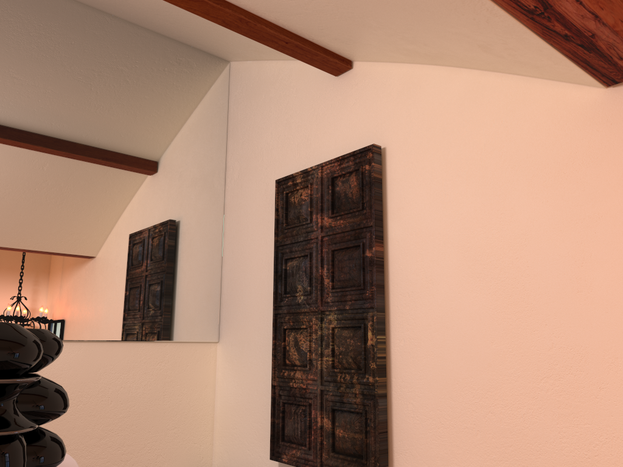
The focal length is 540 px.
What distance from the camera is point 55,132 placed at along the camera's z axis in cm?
252

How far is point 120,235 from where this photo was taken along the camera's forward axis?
8.65 ft

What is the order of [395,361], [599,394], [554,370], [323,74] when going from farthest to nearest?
1. [323,74]
2. [395,361]
3. [554,370]
4. [599,394]

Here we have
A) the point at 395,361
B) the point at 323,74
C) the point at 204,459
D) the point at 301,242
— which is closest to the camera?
the point at 395,361

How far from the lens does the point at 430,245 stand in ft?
6.32

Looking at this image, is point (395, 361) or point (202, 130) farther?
point (202, 130)

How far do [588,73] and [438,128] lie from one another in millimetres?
588

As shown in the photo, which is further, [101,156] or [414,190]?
[101,156]

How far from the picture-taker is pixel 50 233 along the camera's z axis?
95.5 inches

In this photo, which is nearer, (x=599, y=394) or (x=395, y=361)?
(x=599, y=394)

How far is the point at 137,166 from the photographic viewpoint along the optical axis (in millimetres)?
2755

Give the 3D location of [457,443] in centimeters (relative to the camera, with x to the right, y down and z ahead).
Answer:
(48, 62, 176)

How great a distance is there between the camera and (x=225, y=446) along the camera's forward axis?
2767 millimetres

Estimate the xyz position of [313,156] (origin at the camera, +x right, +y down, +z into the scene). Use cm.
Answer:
(1, -46, 252)

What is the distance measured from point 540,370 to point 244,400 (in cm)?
155

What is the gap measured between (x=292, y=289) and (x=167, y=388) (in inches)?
34.6

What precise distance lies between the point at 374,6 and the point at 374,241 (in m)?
0.83

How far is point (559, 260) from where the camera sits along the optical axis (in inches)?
61.7

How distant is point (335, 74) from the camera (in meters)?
2.46

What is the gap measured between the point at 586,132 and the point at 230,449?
2.15m

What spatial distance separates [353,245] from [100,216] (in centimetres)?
127

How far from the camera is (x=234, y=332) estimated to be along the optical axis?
2.82 meters

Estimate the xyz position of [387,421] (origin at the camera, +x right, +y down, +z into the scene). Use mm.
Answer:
(281, 614, 1986)
